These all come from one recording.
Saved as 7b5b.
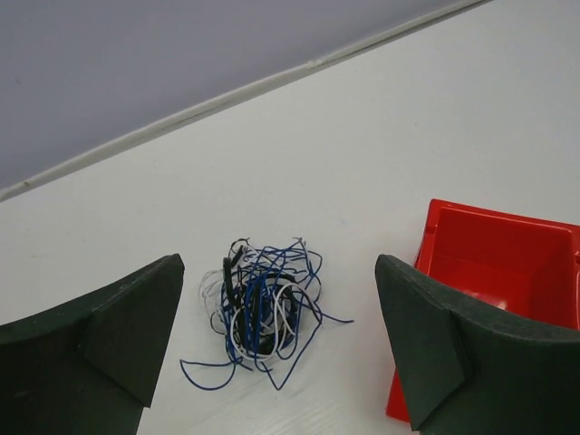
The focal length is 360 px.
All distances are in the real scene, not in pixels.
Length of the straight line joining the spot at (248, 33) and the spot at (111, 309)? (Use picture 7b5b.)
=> 54.5 cm
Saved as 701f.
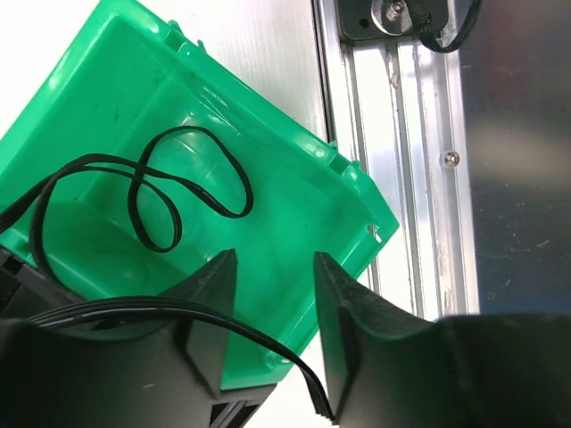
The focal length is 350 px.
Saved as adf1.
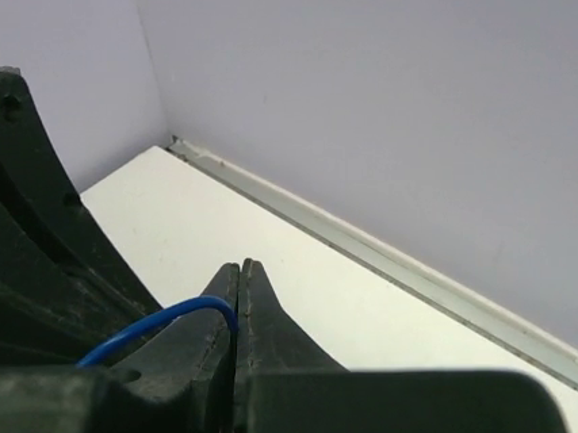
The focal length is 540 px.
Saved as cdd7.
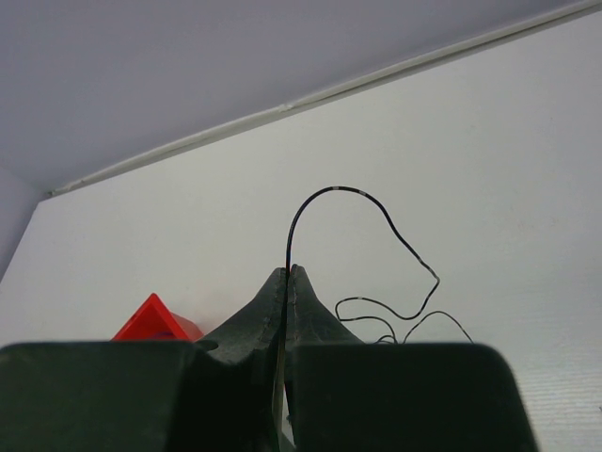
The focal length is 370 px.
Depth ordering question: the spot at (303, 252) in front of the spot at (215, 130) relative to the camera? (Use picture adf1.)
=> yes
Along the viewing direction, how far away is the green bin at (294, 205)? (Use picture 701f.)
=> 23.0 cm
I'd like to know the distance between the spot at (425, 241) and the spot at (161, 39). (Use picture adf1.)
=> 42.2 cm
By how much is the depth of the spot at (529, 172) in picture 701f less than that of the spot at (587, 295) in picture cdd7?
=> 8.6 cm
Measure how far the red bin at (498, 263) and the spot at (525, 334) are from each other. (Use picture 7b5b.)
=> 31.6 cm
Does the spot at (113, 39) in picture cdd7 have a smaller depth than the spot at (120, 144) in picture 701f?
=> no
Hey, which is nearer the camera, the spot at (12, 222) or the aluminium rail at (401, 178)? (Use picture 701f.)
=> the spot at (12, 222)
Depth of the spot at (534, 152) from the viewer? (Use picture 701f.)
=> 23.2 cm
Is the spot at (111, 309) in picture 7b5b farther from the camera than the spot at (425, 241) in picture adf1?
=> no
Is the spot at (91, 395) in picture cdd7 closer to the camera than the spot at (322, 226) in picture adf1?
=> yes
